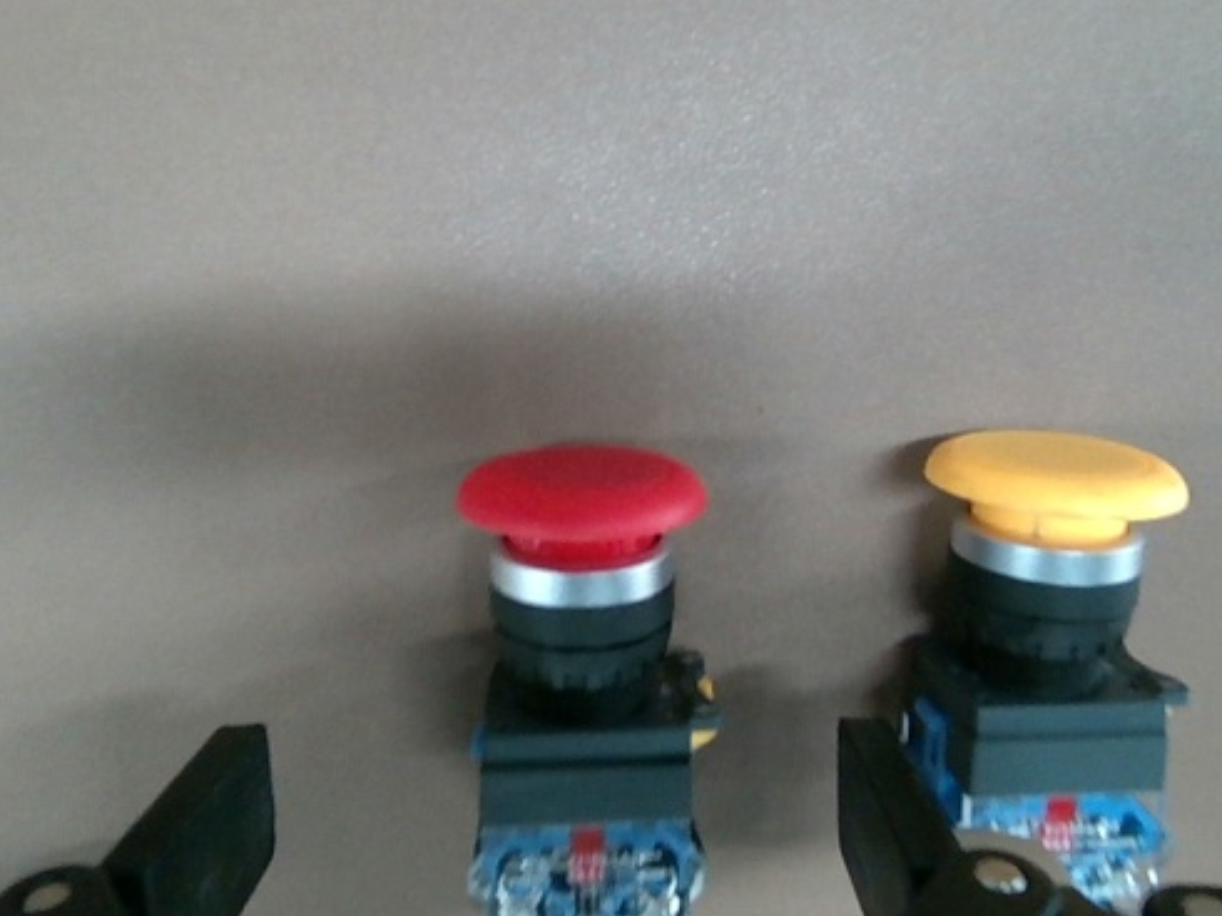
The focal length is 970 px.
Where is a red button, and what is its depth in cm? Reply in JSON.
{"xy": [571, 506], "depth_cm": 14.1}
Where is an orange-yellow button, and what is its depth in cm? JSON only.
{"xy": [1036, 484], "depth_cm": 14.5}
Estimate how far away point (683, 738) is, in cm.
14.6
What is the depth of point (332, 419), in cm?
16.4
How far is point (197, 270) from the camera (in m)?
0.160
